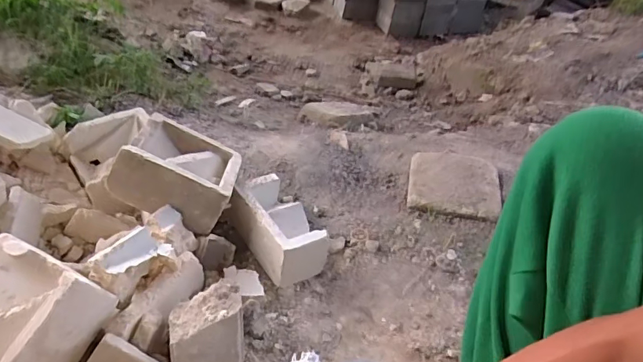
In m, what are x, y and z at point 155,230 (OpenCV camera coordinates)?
(-0.276, 0.082, 0.764)

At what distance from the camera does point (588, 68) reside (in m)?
1.676

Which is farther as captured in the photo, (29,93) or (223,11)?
(223,11)

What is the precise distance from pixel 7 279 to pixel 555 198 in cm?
69.8

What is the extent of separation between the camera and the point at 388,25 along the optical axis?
8.402 feet

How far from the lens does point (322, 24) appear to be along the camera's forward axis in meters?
2.636

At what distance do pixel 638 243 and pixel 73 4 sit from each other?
5.778 feet

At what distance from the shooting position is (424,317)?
815mm

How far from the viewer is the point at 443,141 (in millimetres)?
1307

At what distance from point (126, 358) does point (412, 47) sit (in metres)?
2.184

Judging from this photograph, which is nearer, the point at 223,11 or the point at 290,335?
the point at 290,335

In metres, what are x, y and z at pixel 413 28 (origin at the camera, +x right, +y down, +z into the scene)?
(0.520, -0.868, 2.623)

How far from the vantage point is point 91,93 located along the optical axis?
115.3 centimetres

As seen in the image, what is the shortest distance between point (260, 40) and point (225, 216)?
137.3cm

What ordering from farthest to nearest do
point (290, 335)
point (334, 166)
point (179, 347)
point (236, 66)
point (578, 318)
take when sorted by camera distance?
point (236, 66)
point (334, 166)
point (290, 335)
point (179, 347)
point (578, 318)

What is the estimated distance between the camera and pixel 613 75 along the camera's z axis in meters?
1.655

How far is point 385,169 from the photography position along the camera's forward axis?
1.158 metres

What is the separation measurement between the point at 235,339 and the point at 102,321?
0.189 metres

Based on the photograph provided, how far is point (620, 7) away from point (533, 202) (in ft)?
6.998

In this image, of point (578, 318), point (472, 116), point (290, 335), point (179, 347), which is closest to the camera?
point (578, 318)

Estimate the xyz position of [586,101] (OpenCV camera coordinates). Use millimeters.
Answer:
(898, -269, 1573)

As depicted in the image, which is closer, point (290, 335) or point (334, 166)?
point (290, 335)

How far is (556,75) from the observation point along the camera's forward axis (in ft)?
5.436
